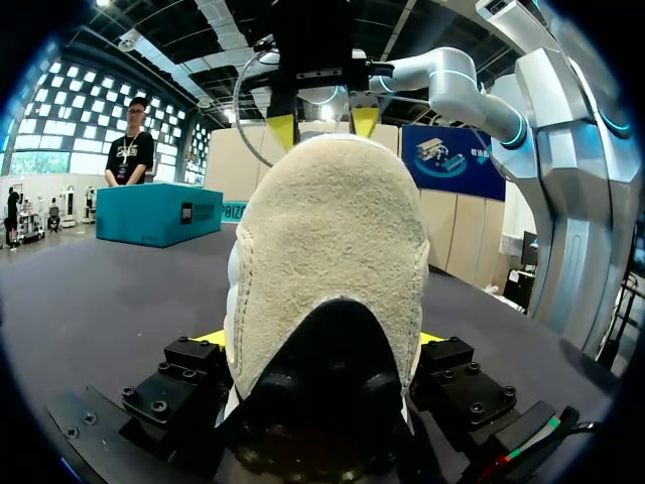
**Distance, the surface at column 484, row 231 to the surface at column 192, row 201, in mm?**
Close to 2805 millimetres.

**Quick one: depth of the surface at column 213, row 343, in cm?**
About 7.6 centimetres from the camera.

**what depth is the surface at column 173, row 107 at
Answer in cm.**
About 465.3 centimetres.

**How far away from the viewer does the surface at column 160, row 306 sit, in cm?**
I'd estimate 16.4 centimetres.

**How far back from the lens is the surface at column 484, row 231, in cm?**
203.7 centimetres, roughly.

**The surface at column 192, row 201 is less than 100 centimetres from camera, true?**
Yes

